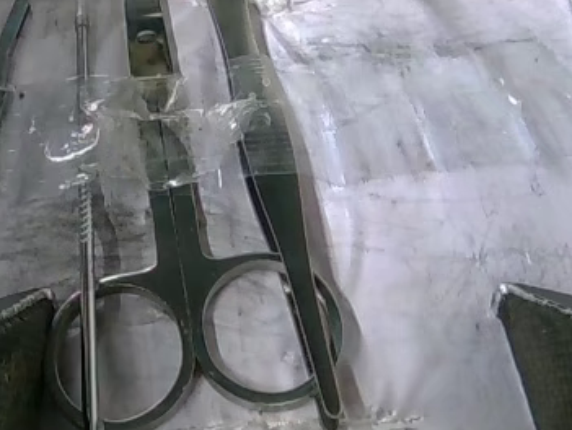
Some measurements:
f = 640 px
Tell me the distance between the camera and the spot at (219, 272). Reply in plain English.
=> Somewhere near 10.0cm.
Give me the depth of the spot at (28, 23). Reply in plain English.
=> 14.3cm from the camera.
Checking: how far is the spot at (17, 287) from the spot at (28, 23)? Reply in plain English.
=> My estimate is 7.4cm.
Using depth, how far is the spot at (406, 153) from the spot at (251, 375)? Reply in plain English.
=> roughly 5.2cm
